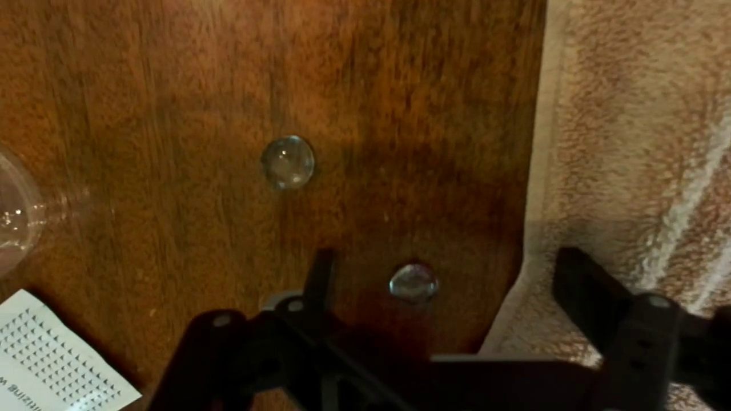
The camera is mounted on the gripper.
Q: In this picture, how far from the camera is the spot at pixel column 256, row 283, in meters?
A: 0.167 meters.
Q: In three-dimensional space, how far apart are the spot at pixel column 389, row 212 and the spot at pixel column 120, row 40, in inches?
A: 4.3 inches.
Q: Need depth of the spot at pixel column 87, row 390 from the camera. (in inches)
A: 7.1 inches.
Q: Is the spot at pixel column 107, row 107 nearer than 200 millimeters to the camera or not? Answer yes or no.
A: Yes.
